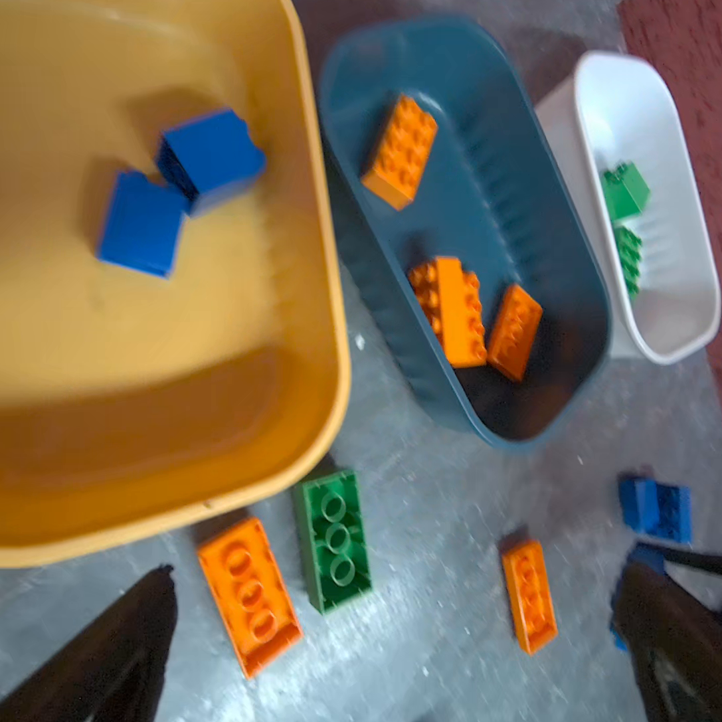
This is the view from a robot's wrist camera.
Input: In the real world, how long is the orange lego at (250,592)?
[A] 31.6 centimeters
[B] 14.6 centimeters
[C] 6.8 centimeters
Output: C
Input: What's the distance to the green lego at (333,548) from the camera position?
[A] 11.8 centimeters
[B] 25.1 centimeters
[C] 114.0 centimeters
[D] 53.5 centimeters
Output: B
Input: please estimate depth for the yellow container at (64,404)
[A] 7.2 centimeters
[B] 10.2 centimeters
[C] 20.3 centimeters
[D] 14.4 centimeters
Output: C
